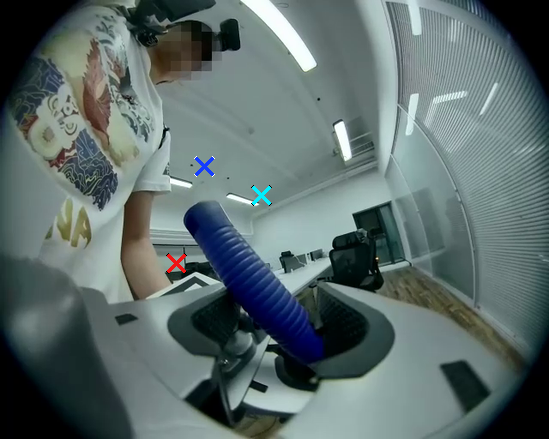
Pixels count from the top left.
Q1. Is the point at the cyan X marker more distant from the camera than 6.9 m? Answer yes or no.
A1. No.

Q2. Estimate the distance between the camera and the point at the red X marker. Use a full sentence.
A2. The camera is separated from the point at the red X marker by 3.29 m.

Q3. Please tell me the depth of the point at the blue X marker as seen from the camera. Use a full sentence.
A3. The point at the blue X marker is at a depth of 2.96 m.

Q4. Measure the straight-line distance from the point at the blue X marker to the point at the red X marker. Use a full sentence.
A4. The vector from the point at the blue X marker to the point at the red X marker has a length of 3.01 m.

